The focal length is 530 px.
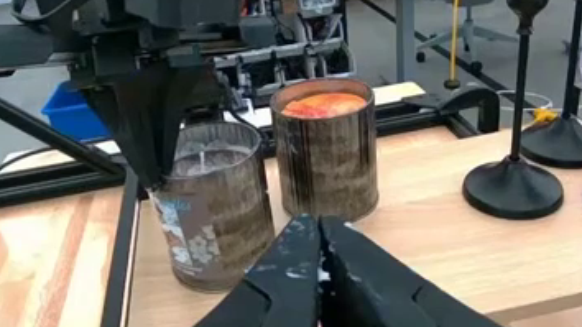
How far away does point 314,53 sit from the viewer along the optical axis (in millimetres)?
2456

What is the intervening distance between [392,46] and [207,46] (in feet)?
11.347

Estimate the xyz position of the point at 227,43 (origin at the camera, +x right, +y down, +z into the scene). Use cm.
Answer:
(-4.0, -7.5, 32.8)

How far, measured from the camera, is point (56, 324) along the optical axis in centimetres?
54.5

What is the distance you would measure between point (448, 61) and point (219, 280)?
3.200 metres

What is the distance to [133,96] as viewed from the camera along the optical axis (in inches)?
11.48

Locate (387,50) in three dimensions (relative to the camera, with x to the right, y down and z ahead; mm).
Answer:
(633, -755, 3566)

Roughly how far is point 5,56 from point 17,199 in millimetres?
598

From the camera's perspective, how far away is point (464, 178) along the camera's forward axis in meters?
0.437

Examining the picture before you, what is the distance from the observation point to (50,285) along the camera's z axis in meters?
0.602

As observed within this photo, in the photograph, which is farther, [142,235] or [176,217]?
[142,235]

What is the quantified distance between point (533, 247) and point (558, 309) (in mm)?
48

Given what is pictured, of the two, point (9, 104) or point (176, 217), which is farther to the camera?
point (9, 104)

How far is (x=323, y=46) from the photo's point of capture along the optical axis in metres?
2.436

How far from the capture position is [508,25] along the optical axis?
3.521 metres

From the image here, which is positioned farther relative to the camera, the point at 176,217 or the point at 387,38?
the point at 387,38

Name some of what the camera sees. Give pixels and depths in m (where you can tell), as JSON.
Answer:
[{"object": "orange-red cup", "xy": [326, 153], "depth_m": 0.373}, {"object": "clear-silvery glass cup", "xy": [211, 219]}]

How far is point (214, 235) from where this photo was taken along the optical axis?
323 mm
